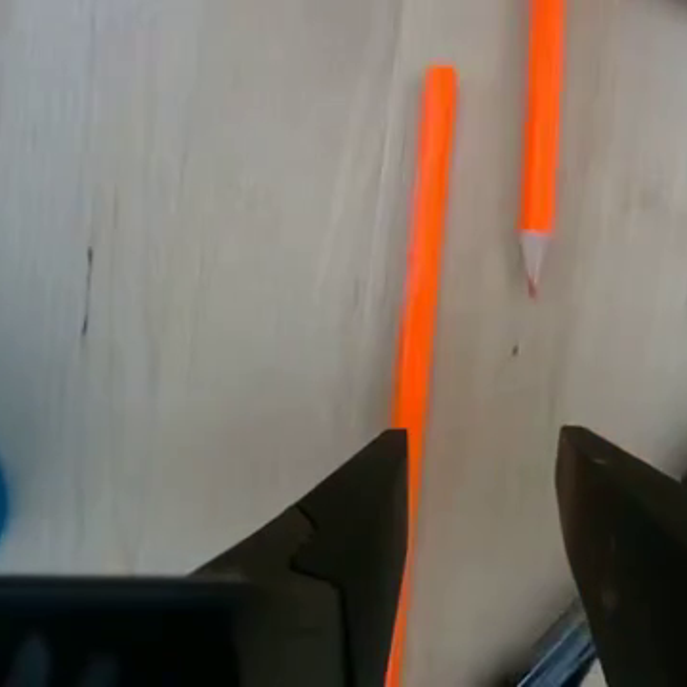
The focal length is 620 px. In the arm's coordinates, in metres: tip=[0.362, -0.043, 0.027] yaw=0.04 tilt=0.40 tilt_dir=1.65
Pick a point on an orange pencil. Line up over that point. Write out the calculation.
Orange pencil: pixel (413, 373)
Spot straight below the gripper: (460, 441)
Offset right in the picture ~ -0.010 m
Offset up in the picture ~ 0.015 m
Picture right, in the arm's axes = (cos(yaw), sin(yaw)) = (cos(0.04), sin(0.04)) = (0.999, 0.040)
Picture up, in the arm's axes = (-sin(yaw), cos(yaw)) = (-0.040, 0.999)
Move = offset right * picture right + offset up * picture up = -0.010 * (0.999, 0.040) + 0.015 * (-0.040, 0.999) = (-0.011, 0.015) m
Goal = tip + move = (0.362, -0.043) + (-0.011, 0.015) = (0.351, -0.028) m
Distance to move = sqrt((-0.011)**2 + 0.015**2) = 0.019 m
Lined up before the move (within 0.02 m)? 0.019 < 0.02, so yes
